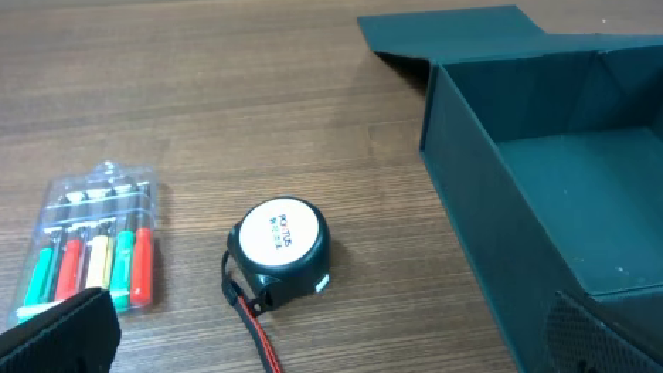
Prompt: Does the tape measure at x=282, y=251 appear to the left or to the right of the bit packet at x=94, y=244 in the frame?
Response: right

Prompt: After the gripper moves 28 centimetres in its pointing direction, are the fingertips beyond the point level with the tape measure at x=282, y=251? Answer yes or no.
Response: Yes.

